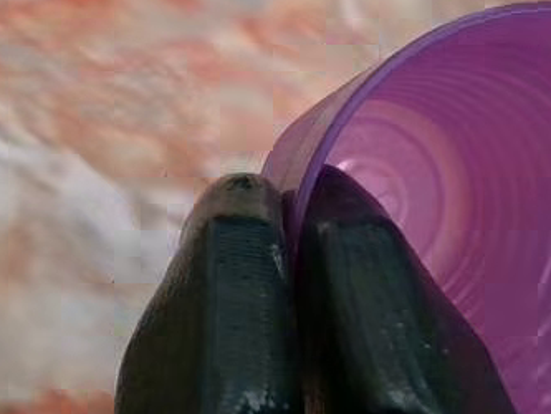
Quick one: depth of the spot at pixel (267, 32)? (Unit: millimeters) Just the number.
335
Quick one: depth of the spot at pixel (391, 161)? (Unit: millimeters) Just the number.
159
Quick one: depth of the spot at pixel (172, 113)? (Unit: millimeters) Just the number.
301
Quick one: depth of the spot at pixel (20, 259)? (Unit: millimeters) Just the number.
256
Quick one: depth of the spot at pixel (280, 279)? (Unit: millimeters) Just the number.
68
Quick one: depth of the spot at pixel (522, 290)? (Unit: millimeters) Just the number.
144
